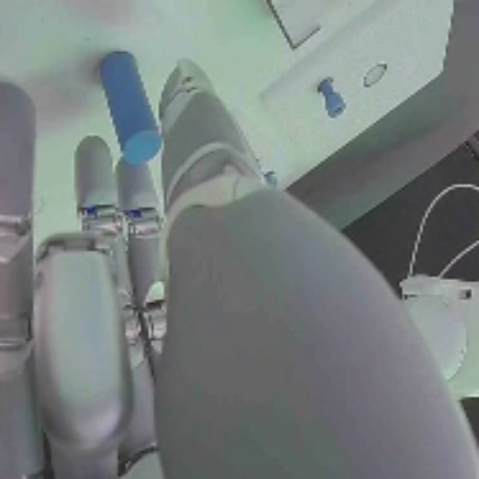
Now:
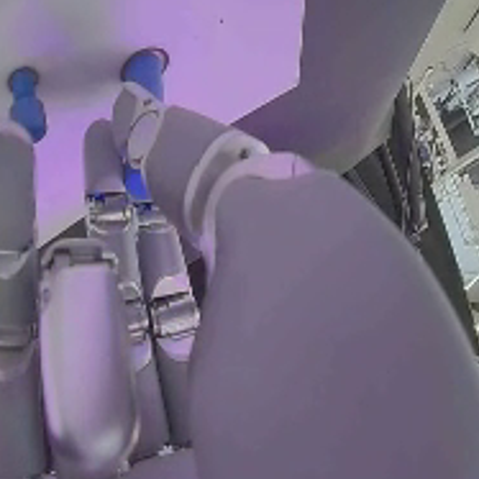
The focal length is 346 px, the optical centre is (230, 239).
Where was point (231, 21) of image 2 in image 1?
[412, 46]
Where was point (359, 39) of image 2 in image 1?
[478, 39]
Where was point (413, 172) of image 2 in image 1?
out of view
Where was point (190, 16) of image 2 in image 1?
[395, 47]
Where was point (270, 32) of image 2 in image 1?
[429, 47]
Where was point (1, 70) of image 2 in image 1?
[313, 81]
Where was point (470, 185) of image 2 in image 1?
out of view
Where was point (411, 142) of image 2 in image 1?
out of view
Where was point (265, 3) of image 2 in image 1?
[429, 33]
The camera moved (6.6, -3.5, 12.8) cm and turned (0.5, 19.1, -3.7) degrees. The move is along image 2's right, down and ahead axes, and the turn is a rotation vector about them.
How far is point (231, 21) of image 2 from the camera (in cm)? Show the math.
Same point in image 1: (412, 46)
Lens distortion: too large to triangulate
Depth by eye ≈ 14.6 cm
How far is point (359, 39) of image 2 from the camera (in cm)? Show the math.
Same point in image 1: (478, 39)
Lens distortion: too large to triangulate
Depth by eye ≈ 21.6 cm
